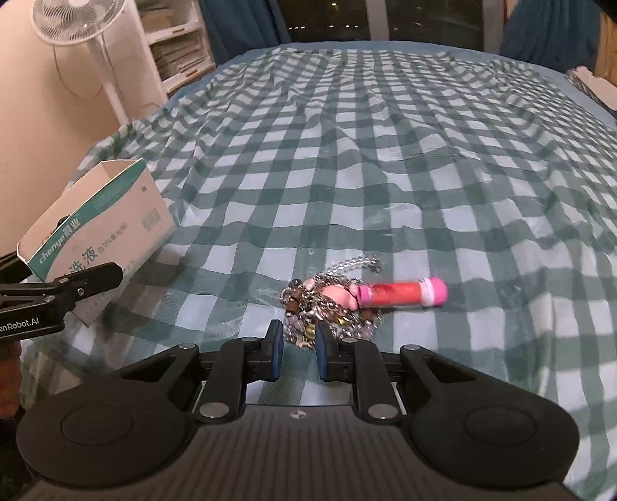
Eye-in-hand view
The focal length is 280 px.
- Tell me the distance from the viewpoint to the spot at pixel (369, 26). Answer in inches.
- Estimated at 41.5 in.
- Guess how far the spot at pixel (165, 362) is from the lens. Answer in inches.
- Roughly 3.1 in from the viewpoint.
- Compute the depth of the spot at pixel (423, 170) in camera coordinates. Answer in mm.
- Roughly 302 mm from the viewpoint.
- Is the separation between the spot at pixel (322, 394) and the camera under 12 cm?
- no
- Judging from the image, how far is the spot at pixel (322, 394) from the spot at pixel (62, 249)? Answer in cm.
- Roughly 19.3 cm in a straight line.
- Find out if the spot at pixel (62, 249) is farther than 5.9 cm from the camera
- yes
